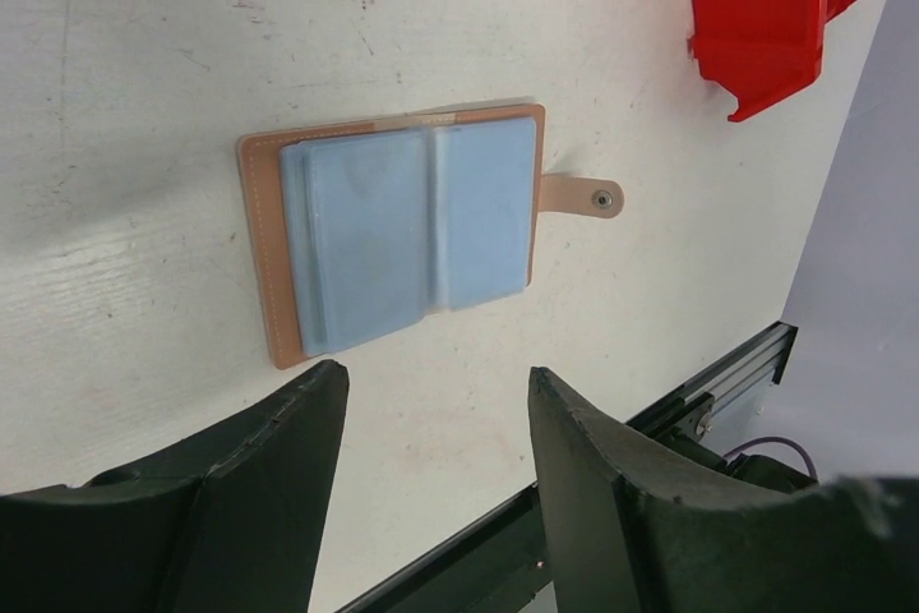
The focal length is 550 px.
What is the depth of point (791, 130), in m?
0.51
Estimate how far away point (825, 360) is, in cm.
71.3
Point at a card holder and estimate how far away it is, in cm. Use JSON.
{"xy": [395, 203], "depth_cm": 24.8}
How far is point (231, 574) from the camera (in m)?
0.08
